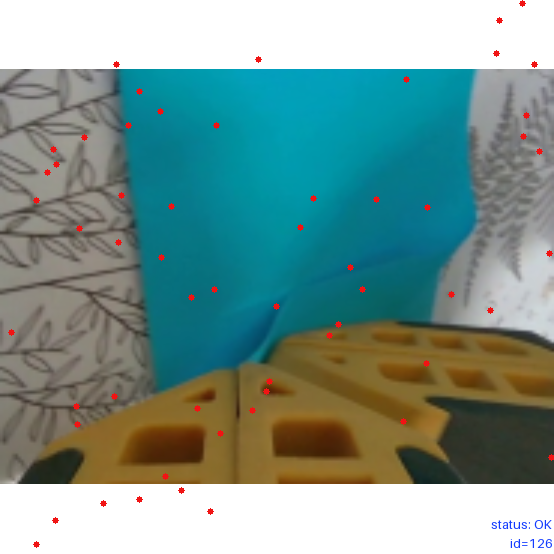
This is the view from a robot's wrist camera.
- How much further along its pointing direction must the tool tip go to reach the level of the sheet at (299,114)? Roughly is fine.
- The sheet at (299,114) is 0.02 m ahead.
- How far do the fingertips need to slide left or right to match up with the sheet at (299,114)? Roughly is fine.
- Best guess: 0.01 m right.
